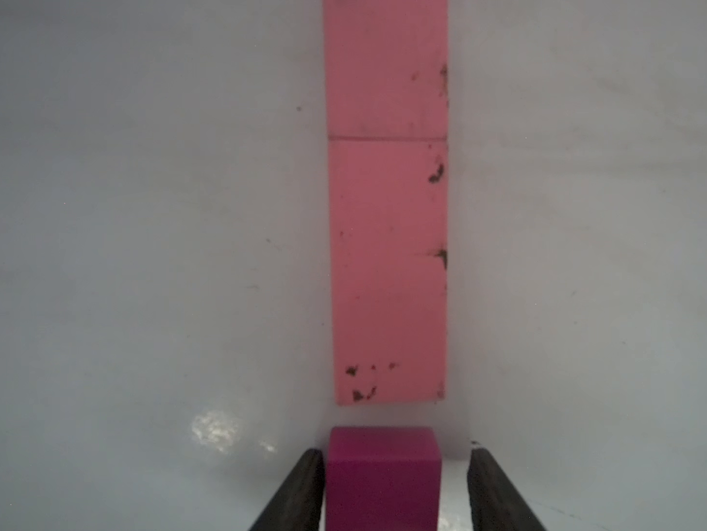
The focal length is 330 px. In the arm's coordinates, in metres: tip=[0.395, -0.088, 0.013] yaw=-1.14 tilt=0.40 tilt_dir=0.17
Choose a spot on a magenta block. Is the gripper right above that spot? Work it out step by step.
Magenta block: at (382, 499)
Where the gripper would land: (398, 469)
Error right in the image ≈ -0.005 m
Error up in the image ≈ 0.000 m
Image right, in the arm's axes = (cos(yaw), sin(yaw)) = (cos(-1.14), sin(-1.14)) = (0.418, -0.909)
Image up, in the arm's axes = (-sin(yaw), cos(yaw)) = (0.909, 0.418)
Move = error right × image right + error up × image up = -0.005 × (0.418, -0.909) + 0.000 × (0.909, 0.418) = (-0.002, 0.005) m
Target = tip + move = (0.395, -0.088) + (-0.002, 0.005) = (0.393, -0.083) m
Distance to move = √((-0.002)² + 0.005²) = 0.005 m
Lined up (within 0.02 m)? 0.005 < 0.02, so yes
